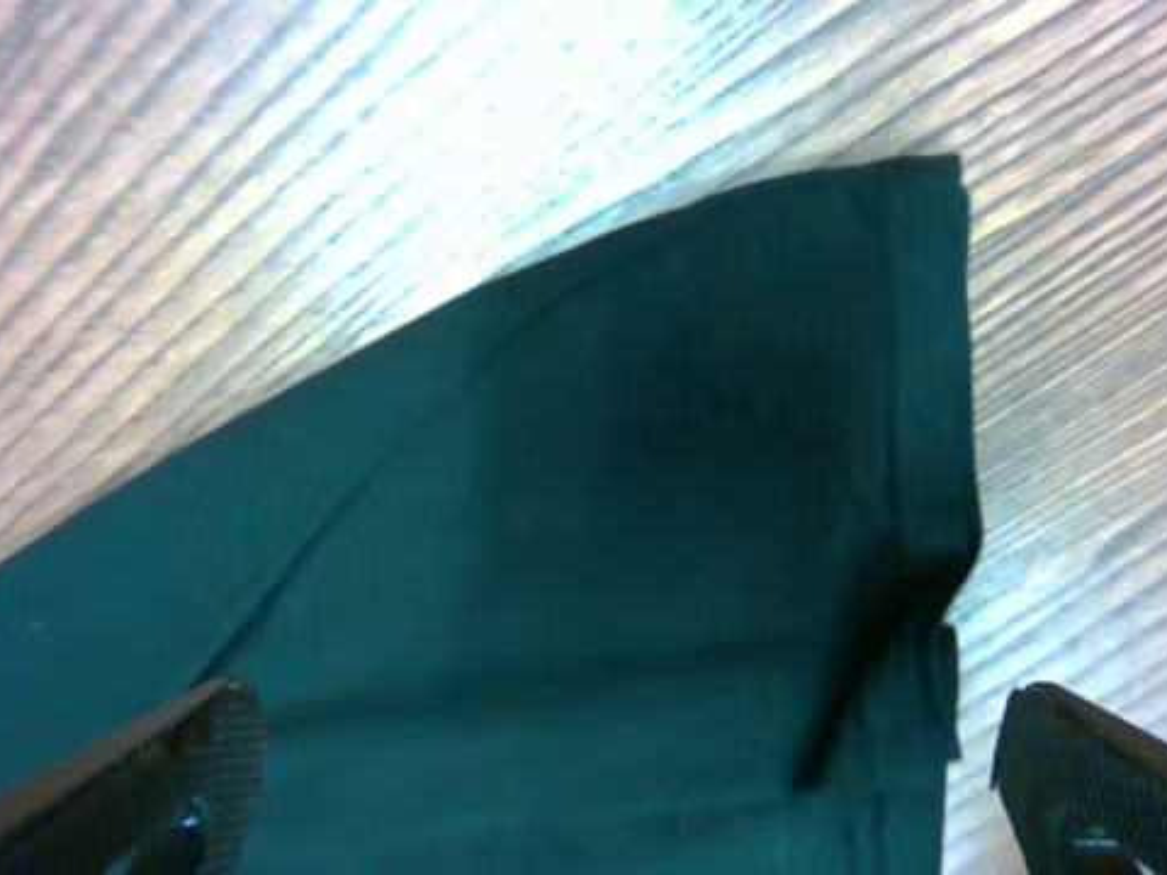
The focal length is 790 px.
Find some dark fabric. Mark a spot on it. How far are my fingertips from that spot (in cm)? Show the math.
Where the fingertips would meet: pixel (628, 724), depth ~ 9.5 cm
Dark fabric: pixel (565, 557), depth ~ 23.1 cm
Forward = object depth - fingertip depth = 23.1 - 9.5 = 13.6 cm
Right of the fingertips ~ -1.9 cm
Down from the fingertips ~ 0.1 cm
Distance = sqrt(forward**2 + right**2 + down**2) = sqrt(13.6**2 + (-1.9)**2 + 0.1**2) = 13.7 cm
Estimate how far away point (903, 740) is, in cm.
24.3
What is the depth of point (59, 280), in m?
0.216
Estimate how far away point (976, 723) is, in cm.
24.1
